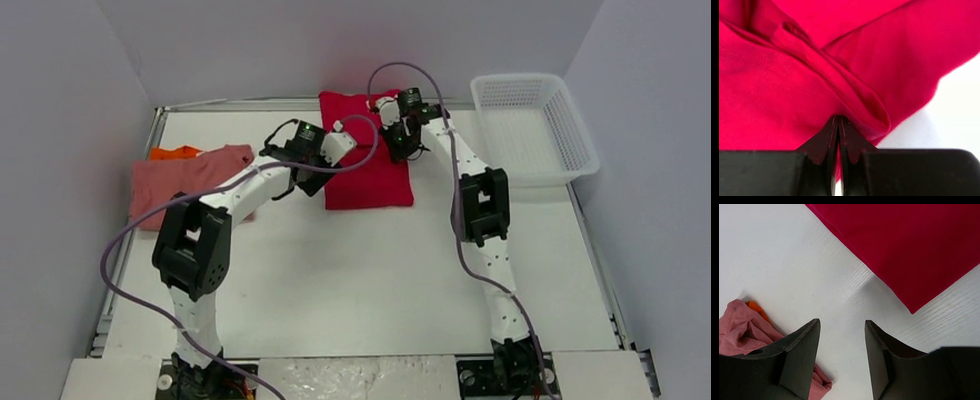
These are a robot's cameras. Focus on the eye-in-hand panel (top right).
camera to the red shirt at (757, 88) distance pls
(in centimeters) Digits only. 13.7
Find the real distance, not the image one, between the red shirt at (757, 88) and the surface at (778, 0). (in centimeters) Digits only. 6.3
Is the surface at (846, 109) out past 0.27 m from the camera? no
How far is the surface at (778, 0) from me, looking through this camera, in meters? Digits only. 0.113
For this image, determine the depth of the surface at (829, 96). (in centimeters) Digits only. 13.6
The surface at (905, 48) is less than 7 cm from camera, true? no
